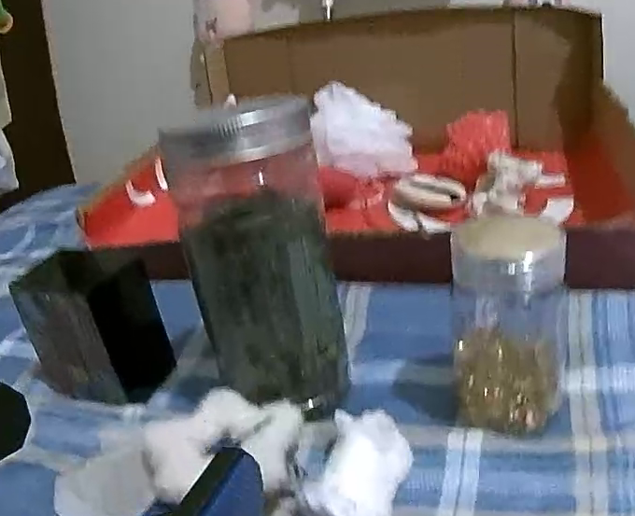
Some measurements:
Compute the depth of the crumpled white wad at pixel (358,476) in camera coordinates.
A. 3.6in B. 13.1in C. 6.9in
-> C.
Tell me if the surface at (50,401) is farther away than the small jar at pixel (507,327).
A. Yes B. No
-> A.
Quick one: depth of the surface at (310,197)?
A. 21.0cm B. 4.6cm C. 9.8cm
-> A.
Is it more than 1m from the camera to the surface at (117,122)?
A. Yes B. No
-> A.
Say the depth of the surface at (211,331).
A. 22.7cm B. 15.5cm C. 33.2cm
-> A.
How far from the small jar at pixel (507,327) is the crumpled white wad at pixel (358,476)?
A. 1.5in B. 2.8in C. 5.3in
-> B.
